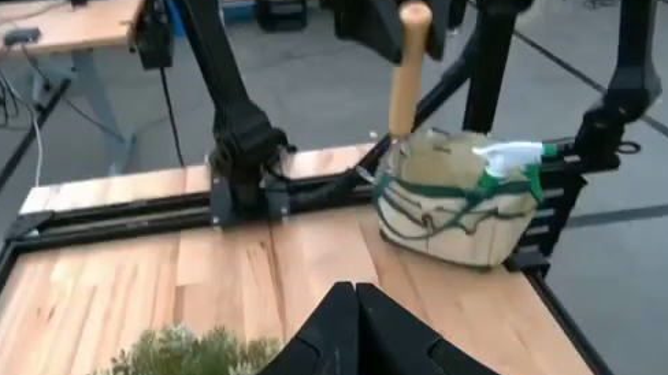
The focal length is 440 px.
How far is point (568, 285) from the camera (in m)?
1.66
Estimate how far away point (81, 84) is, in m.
2.16
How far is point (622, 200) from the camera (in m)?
2.03
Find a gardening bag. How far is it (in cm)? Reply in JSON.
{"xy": [446, 219], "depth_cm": 54.1}
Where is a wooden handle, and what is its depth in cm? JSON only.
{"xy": [414, 7], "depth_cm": 23.4}
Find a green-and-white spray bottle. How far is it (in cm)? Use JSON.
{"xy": [508, 156], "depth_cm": 54.4}
